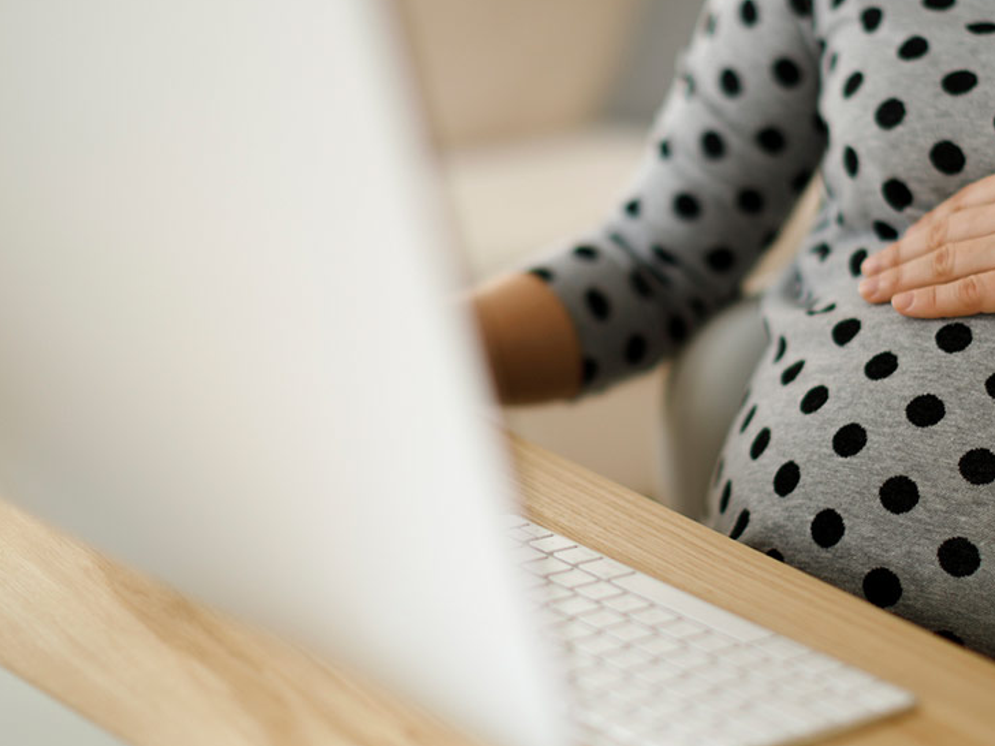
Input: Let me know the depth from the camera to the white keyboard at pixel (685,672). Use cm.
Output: It's about 65.9 cm away.
